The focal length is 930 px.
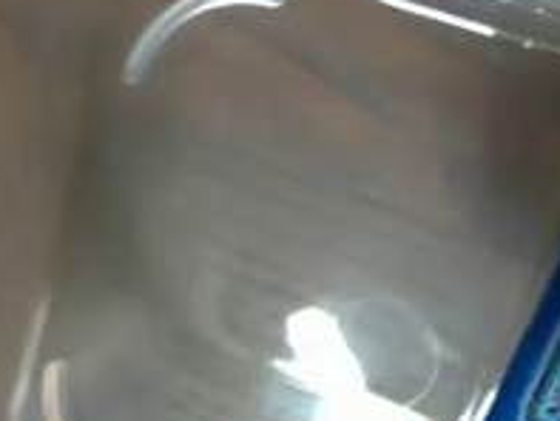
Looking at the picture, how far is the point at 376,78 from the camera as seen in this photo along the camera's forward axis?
5.89 inches

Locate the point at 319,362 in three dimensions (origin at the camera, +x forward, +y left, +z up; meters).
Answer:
(0.161, -0.007, -0.027)

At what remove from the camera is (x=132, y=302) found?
171 millimetres

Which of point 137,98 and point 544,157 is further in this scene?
point 137,98

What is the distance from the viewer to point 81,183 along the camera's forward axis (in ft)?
0.557

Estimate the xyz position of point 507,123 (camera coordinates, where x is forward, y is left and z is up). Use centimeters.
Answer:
(14.4, -3.6, 1.4)

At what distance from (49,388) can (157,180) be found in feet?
0.157

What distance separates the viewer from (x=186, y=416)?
6.74 inches

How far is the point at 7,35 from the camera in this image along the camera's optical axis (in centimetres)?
17.0

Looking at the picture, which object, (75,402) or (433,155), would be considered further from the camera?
(75,402)

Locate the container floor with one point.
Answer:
[262, 189]

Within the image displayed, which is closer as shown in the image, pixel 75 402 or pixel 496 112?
pixel 496 112

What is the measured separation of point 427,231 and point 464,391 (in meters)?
0.028

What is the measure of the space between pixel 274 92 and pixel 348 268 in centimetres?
3.2

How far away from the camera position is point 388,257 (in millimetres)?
154

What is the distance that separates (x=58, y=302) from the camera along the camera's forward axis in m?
0.176

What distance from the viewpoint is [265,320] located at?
163mm

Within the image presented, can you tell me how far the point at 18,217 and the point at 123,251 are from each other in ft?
0.072
